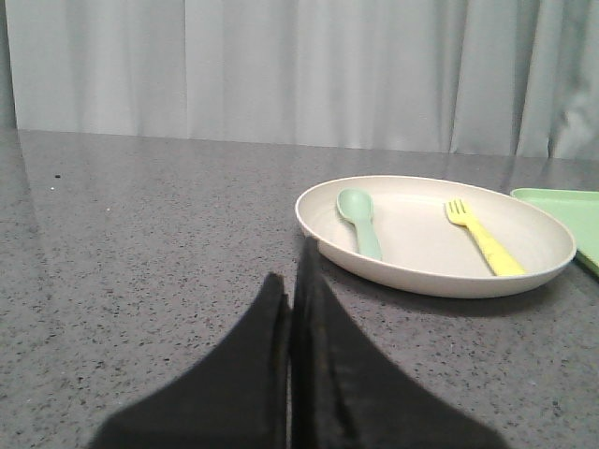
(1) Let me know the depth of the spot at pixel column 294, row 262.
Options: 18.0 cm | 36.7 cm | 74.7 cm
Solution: 36.7 cm
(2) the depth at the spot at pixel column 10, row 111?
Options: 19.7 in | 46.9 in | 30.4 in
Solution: 30.4 in
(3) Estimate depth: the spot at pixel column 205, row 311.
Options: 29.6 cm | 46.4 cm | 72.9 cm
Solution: 29.6 cm
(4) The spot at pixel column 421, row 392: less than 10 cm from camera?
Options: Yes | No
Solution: Yes
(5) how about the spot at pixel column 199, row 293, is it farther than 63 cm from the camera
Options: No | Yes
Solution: No
